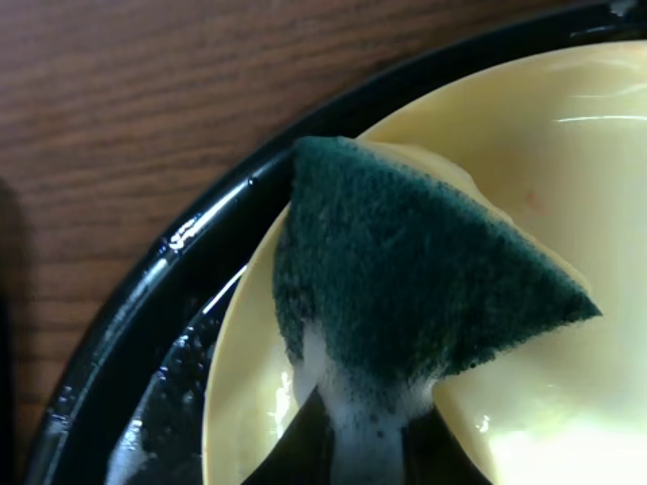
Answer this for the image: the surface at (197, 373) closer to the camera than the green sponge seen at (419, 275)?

nope

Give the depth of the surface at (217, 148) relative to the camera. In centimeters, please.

Roughly 12.9cm from the viewpoint.

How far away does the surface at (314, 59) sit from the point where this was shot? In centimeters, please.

Roughly 12.0cm from the viewpoint.

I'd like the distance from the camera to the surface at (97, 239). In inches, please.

The depth is 5.6in.

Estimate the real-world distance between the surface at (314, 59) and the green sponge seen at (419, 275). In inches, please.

Best guess: 2.8in.

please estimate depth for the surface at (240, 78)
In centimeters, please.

I'd estimate 12.7cm.

